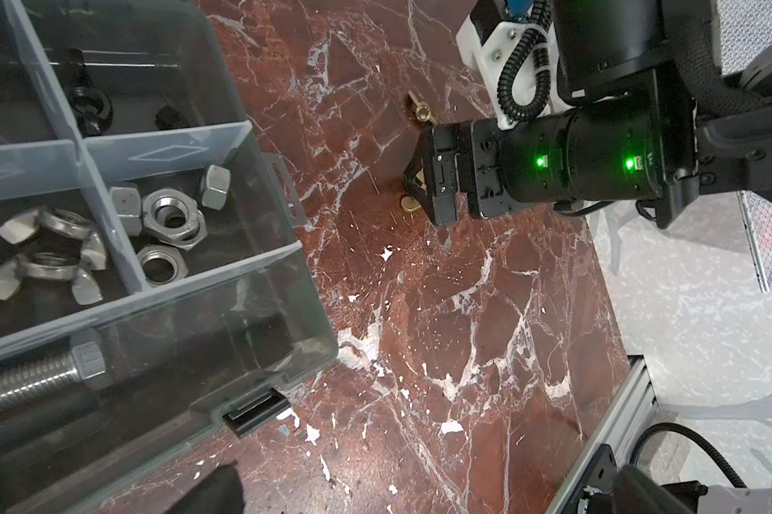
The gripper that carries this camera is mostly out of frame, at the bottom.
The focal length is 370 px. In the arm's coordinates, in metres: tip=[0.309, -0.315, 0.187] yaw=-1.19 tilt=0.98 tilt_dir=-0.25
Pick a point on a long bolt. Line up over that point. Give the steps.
Long bolt: at (17, 377)
Spot straight below the gripper: (233, 433)
Offset right in the picture ≈ -0.092 m
Offset up in the picture ≈ 0.028 m
Picture right, in the arm's axes = (cos(yaw), sin(yaw)) = (cos(-1.19), sin(-1.19)) = (0.372, -0.928)
Picture up, in the arm's axes = (-sin(yaw), cos(yaw)) = (0.928, 0.372)
Move = offset right · picture right + offset up · picture up = -0.092 · (0.372, -0.928) + 0.028 · (0.928, 0.372) = (-0.008, 0.096) m
New position = tip + move = (0.309, -0.315) + (-0.008, 0.096) = (0.301, -0.219) m
Distance to move = √((-0.008)² + 0.096²) = 0.096 m
Lined up before moving (within 0.02 m)? 0.096 ≥ 0.02, so no
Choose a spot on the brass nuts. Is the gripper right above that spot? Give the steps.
Brass nuts: at (423, 114)
Spot straight below the gripper: (233, 433)
Offset right in the picture ≈ 0.134 m
Offset up in the picture ≈ 0.268 m
Picture right, in the arm's axes = (cos(yaw), sin(yaw)) = (cos(-1.19), sin(-1.19)) = (0.372, -0.928)
Picture up, in the arm's axes = (-sin(yaw), cos(yaw)) = (0.928, 0.372)
Move = offset right · picture right + offset up · picture up = 0.134 · (0.372, -0.928) + 0.268 · (0.928, 0.372) = (0.299, -0.025) m
New position = tip + move = (0.309, -0.315) + (0.299, -0.025) = (0.608, -0.340) m
Distance to move = √(0.299² + (-0.025)²) = 0.300 m
Lined up (within 0.02 m)? 0.300 ≥ 0.02, so no
